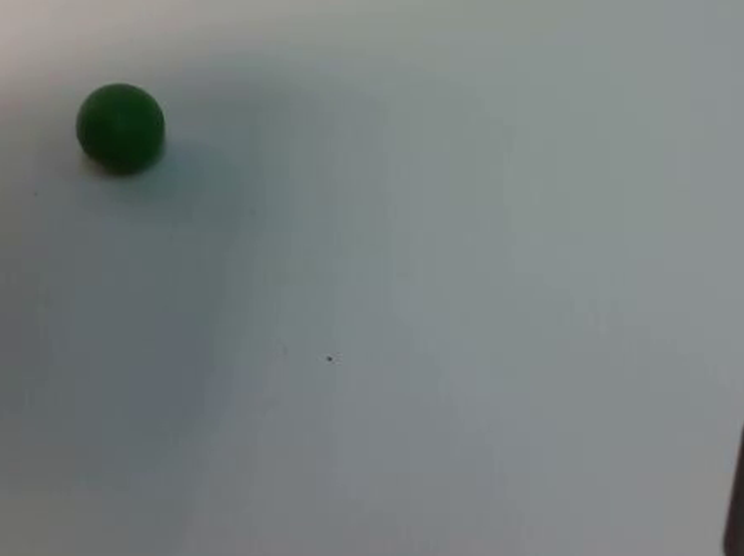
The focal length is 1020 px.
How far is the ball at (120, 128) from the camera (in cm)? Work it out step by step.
True span ≈ 4.7 cm
Endpoints: (120, 84), (120, 176)
Span in pixels = 176 - 84 = 92 px
Distance from the camera = focal length × true span / span in pixels = 1020 × 4.7 / 92 = 52.1 cm
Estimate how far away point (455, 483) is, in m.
0.40
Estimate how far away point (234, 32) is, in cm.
59.9
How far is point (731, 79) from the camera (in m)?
0.55
